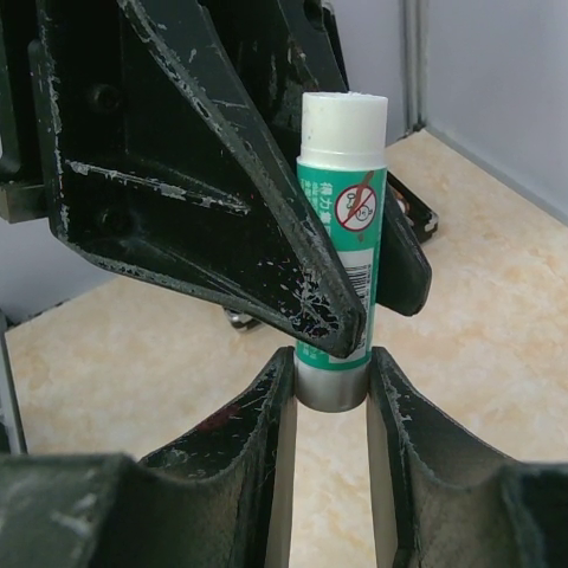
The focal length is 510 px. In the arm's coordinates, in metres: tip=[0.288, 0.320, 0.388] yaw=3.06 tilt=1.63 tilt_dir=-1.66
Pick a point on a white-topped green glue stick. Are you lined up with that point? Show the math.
White-topped green glue stick: pixel (342, 154)
Where the gripper would land if it went straight down: (334, 358)
Gap right in the image ≈ 0.009 m
Gap up in the image ≈ 0.002 m
Image right, in the arm's axes = (cos(yaw), sin(yaw)) = (cos(3.06), sin(3.06)) = (-0.997, 0.082)
Image up, in the arm's axes = (-sin(yaw), cos(yaw)) = (-0.082, -0.997)
Move = gap right * image right + gap up * image up = 0.009 * (-0.997, 0.082) + 0.002 * (-0.082, -0.997) = (-0.009, -0.001) m
Target = tip + move = (0.288, 0.320) + (-0.009, -0.001) = (0.279, 0.319) m
Length of the move = sqrt((-0.009)^2 + (-0.001)^2) = 0.009 m
Lined up (within 0.02 m)? 0.009 < 0.02, so yes
